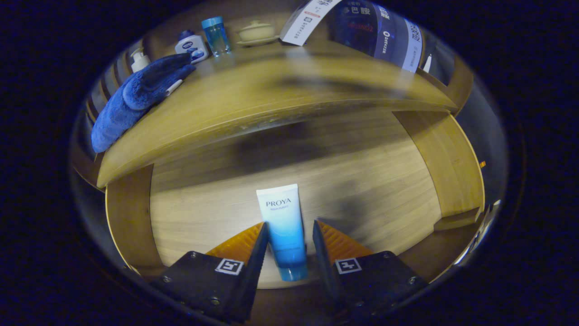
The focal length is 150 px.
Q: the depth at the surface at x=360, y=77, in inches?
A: approx. 3.6 in
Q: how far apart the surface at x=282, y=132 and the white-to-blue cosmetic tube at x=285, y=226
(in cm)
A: approx. 14.9 cm
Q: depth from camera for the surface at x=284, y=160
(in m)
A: approx. 0.198 m
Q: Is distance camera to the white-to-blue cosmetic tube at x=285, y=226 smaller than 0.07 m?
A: no
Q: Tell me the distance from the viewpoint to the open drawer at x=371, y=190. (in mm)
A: approx. 174 mm
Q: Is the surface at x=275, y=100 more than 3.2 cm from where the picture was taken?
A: yes
